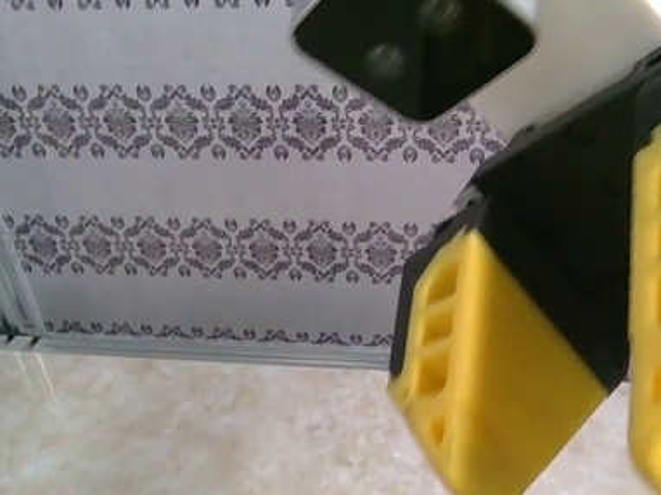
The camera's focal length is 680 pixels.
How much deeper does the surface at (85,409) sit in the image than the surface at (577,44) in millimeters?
Approximately 472 millimeters

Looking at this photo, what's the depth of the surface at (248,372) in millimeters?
Approximately 646 millimeters

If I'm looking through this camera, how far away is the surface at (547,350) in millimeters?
Approximately 157 millimeters

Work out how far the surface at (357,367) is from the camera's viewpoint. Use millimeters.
Approximately 645 millimeters

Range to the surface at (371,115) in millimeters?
Approximately 611 millimeters

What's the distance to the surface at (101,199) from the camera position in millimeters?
Approximately 708 millimeters

